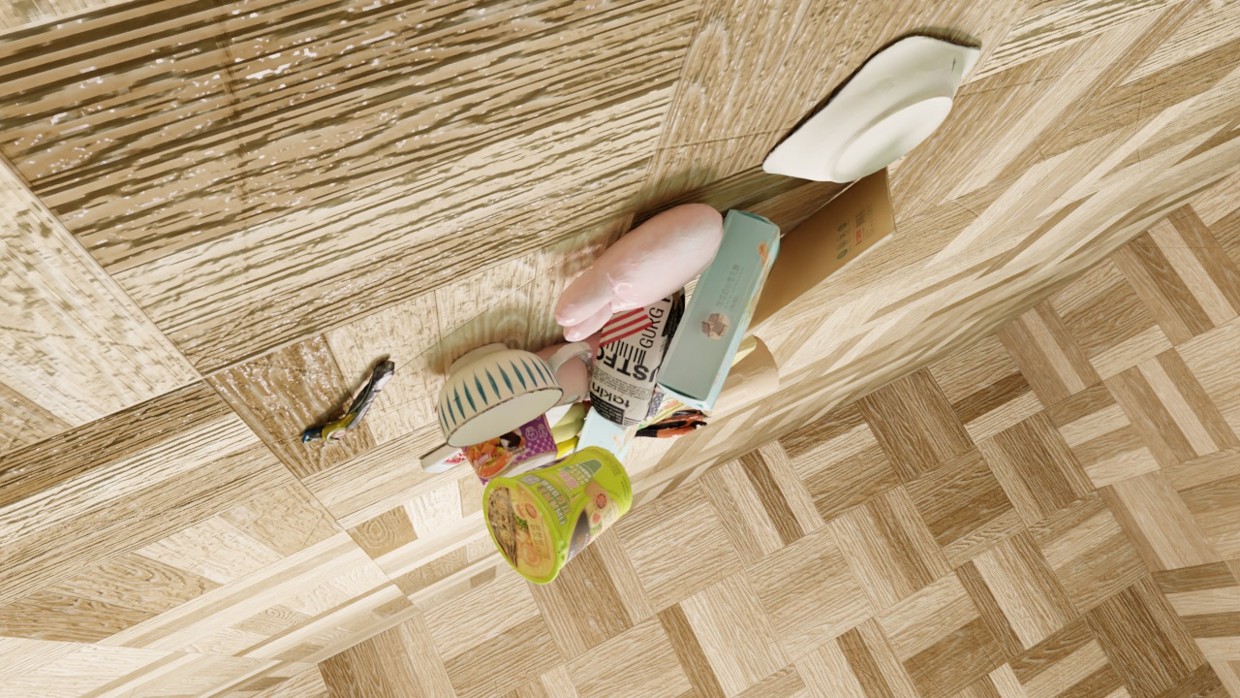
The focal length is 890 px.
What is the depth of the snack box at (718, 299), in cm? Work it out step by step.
Opposite edges: (762, 217), (681, 402)
Physical span ≈ 18.3 cm
Apparent span = √((762 − 681)² + (402 − 217)²) = 202 px
Depth = focal length × physical span / apparent span = 890 × 18.3 / 202 = 80.6 cm
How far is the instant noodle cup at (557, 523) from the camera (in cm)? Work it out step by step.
Opposite edges: (501, 553), (610, 452)
Physical span ≈ 14.9 cm
Apparent span = √((610 − 501)² + (553 − 452)²) = 149 px
Depth = focal length × physical span / apparent span = 890 × 14.9 / 149 = 89.0 cm
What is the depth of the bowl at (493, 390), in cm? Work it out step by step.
Opposite edges: (439, 421), (549, 366)
Physical span ≈ 11.4 cm
Apparent span = √((549 − 439)² + (421 − 366)²) = 123 px
Depth = focal length × physical span / apparent span = 890 × 11.4 / 123 = 82.5 cm
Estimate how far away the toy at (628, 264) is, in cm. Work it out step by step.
Opposite edges: (557, 323), (722, 216)
Physical span ≈ 16.2 cm
Apparent span = √((722 − 557)² + (323 − 216)²) = 197 px
Depth = focal length × physical span / apparent span = 890 × 16.2 / 197 = 73.2 cm
